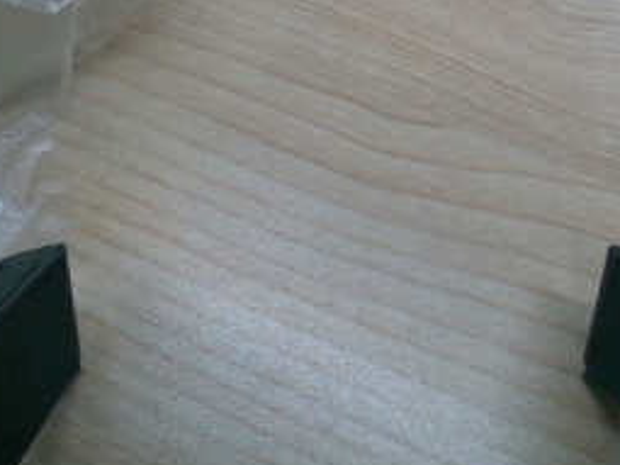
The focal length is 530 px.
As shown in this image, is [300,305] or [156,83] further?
[156,83]

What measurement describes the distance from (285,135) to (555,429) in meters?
0.079

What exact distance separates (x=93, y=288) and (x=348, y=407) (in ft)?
0.179

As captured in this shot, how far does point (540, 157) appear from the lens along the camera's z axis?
0.120 meters

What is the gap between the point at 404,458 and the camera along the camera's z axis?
0.305 ft

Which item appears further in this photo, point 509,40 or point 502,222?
point 509,40

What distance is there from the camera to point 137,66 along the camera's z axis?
12.7cm

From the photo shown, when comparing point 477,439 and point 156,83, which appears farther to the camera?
point 156,83

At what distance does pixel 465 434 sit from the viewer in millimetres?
95

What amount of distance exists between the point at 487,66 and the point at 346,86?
35 mm

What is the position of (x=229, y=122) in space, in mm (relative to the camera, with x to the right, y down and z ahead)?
(-19, -25, 121)

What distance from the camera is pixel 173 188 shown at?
11.3 cm

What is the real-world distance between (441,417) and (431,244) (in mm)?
34

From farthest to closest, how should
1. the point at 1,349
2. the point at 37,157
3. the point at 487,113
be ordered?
the point at 487,113, the point at 37,157, the point at 1,349

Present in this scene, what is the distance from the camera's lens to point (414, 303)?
4.13 inches

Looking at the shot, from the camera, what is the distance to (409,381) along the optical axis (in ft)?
0.323

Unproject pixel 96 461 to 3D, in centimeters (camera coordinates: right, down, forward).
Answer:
(-3.7, 4.0, 9.0)

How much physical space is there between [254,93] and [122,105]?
31 millimetres

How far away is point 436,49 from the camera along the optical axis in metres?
0.132

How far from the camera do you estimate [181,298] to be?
10.3 cm

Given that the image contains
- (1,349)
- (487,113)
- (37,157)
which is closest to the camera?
(1,349)

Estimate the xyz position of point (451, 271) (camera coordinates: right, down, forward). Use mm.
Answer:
(28, 8, 108)

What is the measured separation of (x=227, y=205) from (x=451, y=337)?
0.171 ft
